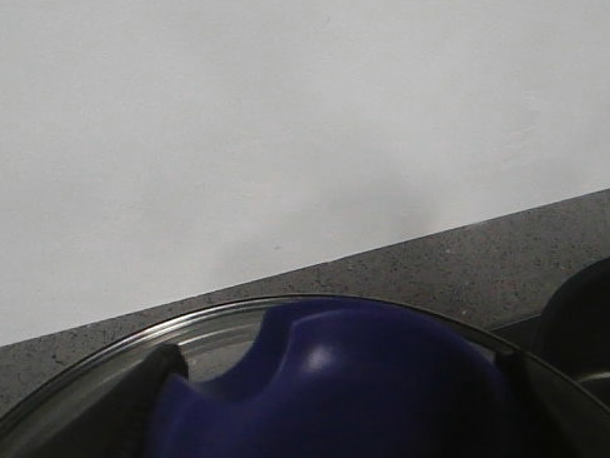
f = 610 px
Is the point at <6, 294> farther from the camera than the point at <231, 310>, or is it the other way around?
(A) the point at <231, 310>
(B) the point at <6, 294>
B

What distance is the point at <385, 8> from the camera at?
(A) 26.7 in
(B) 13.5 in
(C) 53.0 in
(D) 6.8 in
B

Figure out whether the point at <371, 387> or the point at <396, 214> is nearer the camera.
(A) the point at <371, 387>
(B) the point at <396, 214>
A

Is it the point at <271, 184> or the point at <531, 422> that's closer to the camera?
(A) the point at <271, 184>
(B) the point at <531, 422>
B

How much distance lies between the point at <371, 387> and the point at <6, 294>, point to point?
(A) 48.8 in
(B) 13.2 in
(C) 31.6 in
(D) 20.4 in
B

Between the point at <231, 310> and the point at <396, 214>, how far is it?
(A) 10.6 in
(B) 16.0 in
A

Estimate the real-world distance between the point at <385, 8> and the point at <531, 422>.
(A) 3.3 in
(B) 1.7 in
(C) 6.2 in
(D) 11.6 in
D

